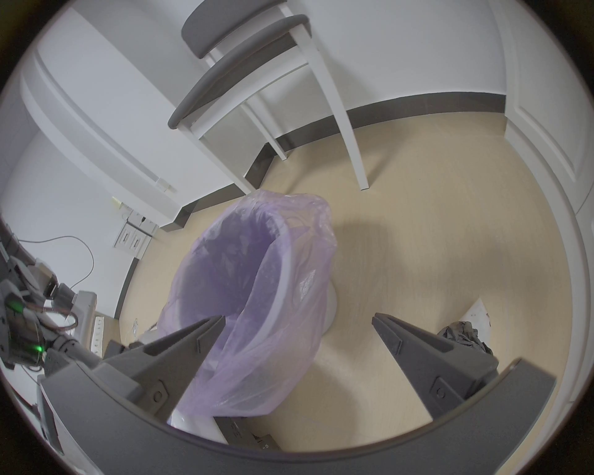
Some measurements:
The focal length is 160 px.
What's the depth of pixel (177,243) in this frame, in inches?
40.3 in
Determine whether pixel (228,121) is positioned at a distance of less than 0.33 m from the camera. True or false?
false
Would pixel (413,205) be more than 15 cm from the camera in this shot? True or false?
true
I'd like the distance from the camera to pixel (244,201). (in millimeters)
221 mm
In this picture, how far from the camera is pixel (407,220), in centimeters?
33.2 cm
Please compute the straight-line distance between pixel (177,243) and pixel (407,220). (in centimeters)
133.8 cm
